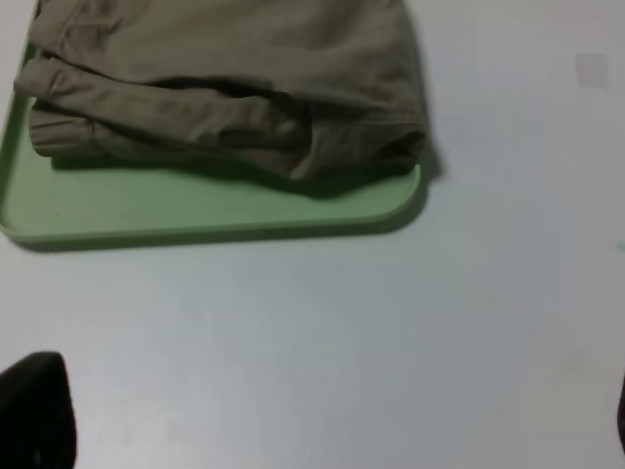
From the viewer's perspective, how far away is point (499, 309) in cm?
35.2

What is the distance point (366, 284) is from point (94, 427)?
0.504 ft

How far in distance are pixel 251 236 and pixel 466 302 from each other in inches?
4.88

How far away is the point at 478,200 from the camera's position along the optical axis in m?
0.384

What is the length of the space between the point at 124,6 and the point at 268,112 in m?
0.129

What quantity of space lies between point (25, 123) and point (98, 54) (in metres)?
0.092

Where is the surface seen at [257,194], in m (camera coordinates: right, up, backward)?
(-0.032, 0.024, -0.406)

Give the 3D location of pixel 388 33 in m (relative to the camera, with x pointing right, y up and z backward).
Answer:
(0.043, 0.114, -0.392)

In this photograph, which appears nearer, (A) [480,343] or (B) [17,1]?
(A) [480,343]

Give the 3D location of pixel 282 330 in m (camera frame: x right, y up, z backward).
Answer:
(-0.015, -0.049, -0.356)

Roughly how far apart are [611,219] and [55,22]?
0.342 metres

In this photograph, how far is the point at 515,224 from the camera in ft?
1.230

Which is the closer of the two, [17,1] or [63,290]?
[63,290]

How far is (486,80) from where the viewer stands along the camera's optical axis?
430 millimetres

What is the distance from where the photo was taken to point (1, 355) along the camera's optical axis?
37.3 cm

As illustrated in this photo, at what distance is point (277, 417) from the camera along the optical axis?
0.334 meters

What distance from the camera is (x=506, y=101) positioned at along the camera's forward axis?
41.9cm

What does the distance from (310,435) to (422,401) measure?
0.055 meters

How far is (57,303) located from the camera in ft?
1.242

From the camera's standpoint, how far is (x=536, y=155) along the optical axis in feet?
1.303
